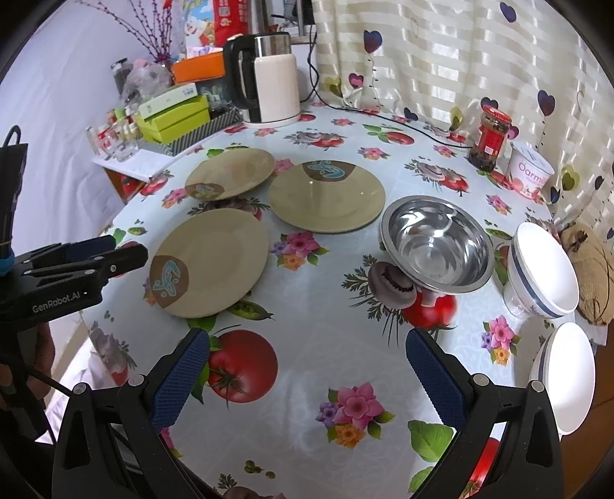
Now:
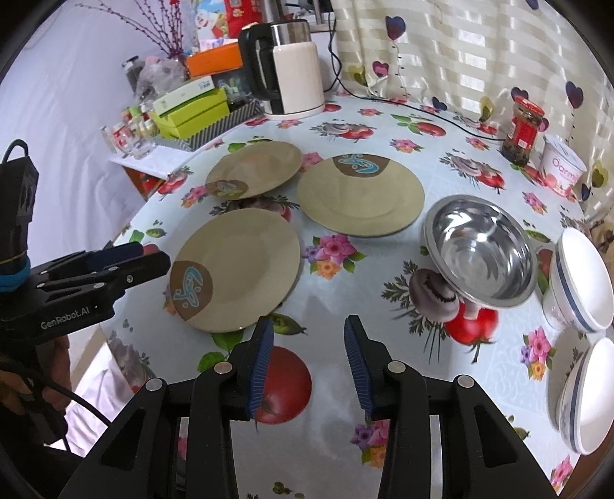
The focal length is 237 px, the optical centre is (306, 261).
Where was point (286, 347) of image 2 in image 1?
[254, 331]
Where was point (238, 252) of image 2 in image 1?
[213, 247]
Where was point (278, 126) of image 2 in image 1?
[255, 134]
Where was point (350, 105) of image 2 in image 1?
[324, 115]
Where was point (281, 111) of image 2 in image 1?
[258, 120]
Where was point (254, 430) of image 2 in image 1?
[225, 408]
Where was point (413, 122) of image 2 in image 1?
[383, 132]
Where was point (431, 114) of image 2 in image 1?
[401, 124]
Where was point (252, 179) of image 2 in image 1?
[228, 182]
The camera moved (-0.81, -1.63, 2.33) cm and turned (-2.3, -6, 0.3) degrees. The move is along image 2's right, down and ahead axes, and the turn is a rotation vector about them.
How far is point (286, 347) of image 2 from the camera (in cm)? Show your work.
In image 1: (254, 331)
Lens distortion: small
Corrected for the turn = (254, 331) rotated by (2.3, 6, -0.3) degrees = (280, 320)
Disparity in y = 320 - 347 = -27 px
Pixels from centre = 320 - 261 = 59 px
Depth = (focal length · move down - pixels from centre · move ahead) / disparity = (237 · (-1.63) - 59 · 2.33) / (-27) = (-386.31 - 137.47) / (-27) = -523.78 / (-27) = 19.4 cm
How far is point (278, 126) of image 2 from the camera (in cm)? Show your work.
In image 1: (255, 134)
Lens distortion: too large to triangulate
Depth ≈ 43.6 cm
